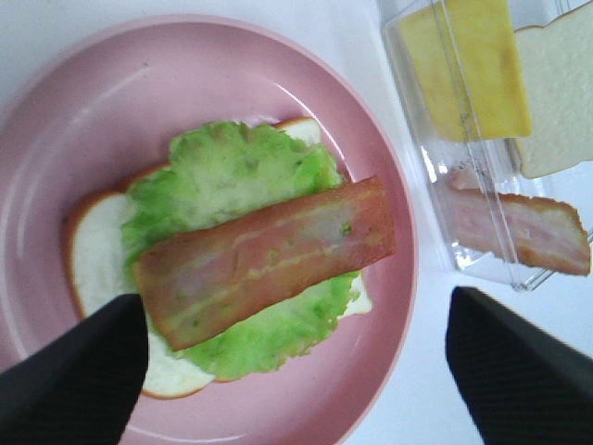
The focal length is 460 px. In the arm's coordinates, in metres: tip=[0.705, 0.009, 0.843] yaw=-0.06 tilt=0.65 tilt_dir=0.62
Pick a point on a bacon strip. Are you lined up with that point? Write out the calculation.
Bacon strip: pixel (202, 280)
Going straight down, the gripper lands at: (195, 282)
Gap right in the picture ~ 0.003 m
Gap up in the picture ~ 0.001 m
Picture right, in the arm's axes = (cos(yaw), sin(yaw)) = (cos(-0.06), sin(-0.06)) = (0.998, -0.060)
Picture up, in the arm's axes = (-sin(yaw), cos(yaw)) = (0.060, 0.998)
Move = gap right * picture right + gap up * picture up = 0.003 * (0.998, -0.060) + 0.001 * (0.060, 0.998) = (0.003, 0.001) m
Target = tip + move = (0.705, 0.009) + (0.003, 0.001) = (0.708, 0.010) m
Distance to move = sqrt(0.003**2 + 0.001**2) = 0.003 m
Lined up (within 0.02 m)? 0.003 < 0.02, so yes
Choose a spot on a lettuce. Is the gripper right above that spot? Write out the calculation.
Lettuce: pixel (229, 169)
Going straight down, the gripper lands at: (195, 282)
Gap right in the picture ~ 0.018 m
Gap up in the picture ~ 0.049 m
Picture right, in the arm's axes = (cos(yaw), sin(yaw)) = (cos(-0.06), sin(-0.06)) = (0.998, -0.060)
Picture up, in the arm's axes = (-sin(yaw), cos(yaw)) = (0.060, 0.998)
Move = gap right * picture right + gap up * picture up = 0.018 * (0.998, -0.060) + 0.049 * (0.060, 0.998) = (0.021, 0.048) m
Target = tip + move = (0.705, 0.009) + (0.021, 0.048) = (0.726, 0.057) m
Distance to move = sqrt(0.021**2 + 0.048**2) = 0.052 m
Lined up (within 0.02 m)? 0.052 >= 0.02, so no
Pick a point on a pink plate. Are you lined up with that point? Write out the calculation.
Pink plate: pixel (95, 118)
Going straight down, the gripper lands at: (195, 282)
Gap right in the picture ~ -0.035 m
Gap up in the picture ~ 0.068 m
Picture right, in the arm's axes = (cos(yaw), sin(yaw)) = (cos(-0.06), sin(-0.06)) = (0.998, -0.060)
Picture up, in the arm's axes = (-sin(yaw), cos(yaw)) = (0.060, 0.998)
Move = gap right * picture right + gap up * picture up = -0.035 * (0.998, -0.060) + 0.068 * (0.060, 0.998) = (-0.031, 0.070) m
Target = tip + move = (0.705, 0.009) + (-0.031, 0.070) = (0.674, 0.079) m
Distance to move = sqrt((-0.031)**2 + 0.070**2) = 0.077 m
Lined up (within 0.02 m)? 0.077 >= 0.02, so no
